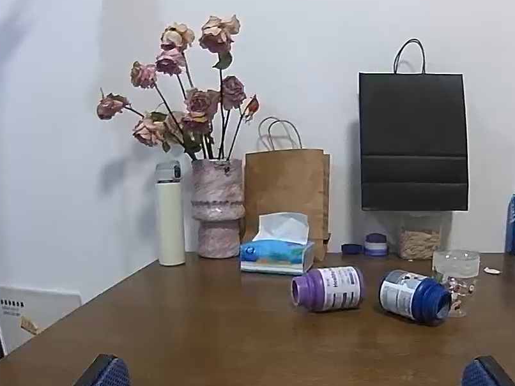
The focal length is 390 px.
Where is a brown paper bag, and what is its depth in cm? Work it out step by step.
Location: (288, 189)
Opposite edges: (244, 189), (329, 190)
Apparent size = sqrt((329 - 244)**2 + (190 - 189)**2) = 85 px
Physical size ~ 21.2 cm
Depth = focal length * physical size / apparent size = 390 * 21.2 / 85 = 97.3 cm
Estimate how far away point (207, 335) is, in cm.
48.8
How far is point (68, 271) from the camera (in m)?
1.088
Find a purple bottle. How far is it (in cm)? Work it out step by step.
Location: (328, 288)
Opposite edges: (290, 292), (362, 287)
Apparent size = sqrt((362 - 290)**2 + (292 - 287)**2) = 72 px
Physical size ~ 10.5 cm
Depth = focal length * physical size / apparent size = 390 * 10.5 / 72 = 56.9 cm
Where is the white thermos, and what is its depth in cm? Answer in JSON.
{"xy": [172, 214], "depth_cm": 84.5}
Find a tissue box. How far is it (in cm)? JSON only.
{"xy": [277, 256], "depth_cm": 78.1}
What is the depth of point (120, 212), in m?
1.041
